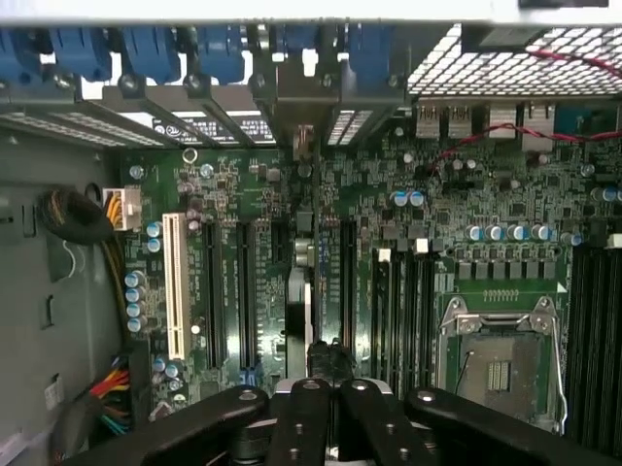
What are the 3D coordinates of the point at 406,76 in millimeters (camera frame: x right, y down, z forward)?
(30, -50, 118)

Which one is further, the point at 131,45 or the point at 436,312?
the point at 436,312

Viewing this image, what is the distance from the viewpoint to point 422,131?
8.31 inches

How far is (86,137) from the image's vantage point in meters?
0.18

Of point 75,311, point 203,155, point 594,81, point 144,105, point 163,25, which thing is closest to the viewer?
point 163,25

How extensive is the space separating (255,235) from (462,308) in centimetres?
13.5

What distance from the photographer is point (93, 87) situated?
4.69 inches

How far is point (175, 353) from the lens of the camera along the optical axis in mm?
223

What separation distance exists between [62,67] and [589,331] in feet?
0.98

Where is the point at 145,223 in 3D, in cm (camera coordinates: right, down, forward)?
(-9.9, -0.8, 22.9)

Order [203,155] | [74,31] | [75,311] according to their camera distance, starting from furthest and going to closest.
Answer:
[203,155], [75,311], [74,31]

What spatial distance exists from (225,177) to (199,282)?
66 mm

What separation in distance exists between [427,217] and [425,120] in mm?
57

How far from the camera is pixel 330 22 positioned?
0.254ft

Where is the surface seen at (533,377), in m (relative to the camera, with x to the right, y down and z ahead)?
(0.141, 0.088, 0.239)

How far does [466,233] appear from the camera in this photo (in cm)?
23.0

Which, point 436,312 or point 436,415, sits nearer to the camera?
point 436,415

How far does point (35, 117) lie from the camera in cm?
13.7

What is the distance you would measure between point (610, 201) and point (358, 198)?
153 millimetres

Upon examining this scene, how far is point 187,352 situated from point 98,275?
0.07 metres

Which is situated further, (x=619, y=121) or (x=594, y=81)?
(x=619, y=121)

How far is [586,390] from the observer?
240 mm

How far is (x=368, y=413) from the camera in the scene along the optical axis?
92mm
